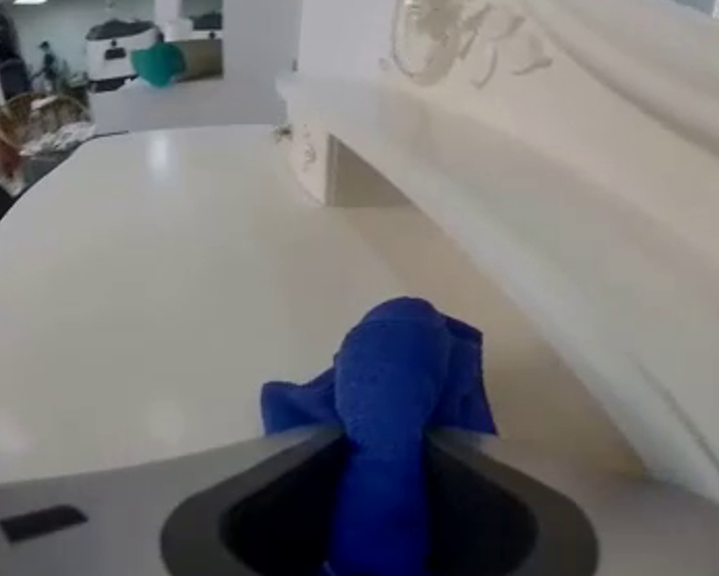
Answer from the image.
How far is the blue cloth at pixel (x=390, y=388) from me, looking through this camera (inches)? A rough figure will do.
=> around 4in
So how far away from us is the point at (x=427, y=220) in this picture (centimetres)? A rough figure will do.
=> around 27cm
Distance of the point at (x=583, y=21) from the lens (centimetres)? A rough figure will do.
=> around 11cm
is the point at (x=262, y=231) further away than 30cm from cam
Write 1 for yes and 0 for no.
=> 0
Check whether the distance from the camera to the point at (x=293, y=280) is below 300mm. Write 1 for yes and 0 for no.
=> 1
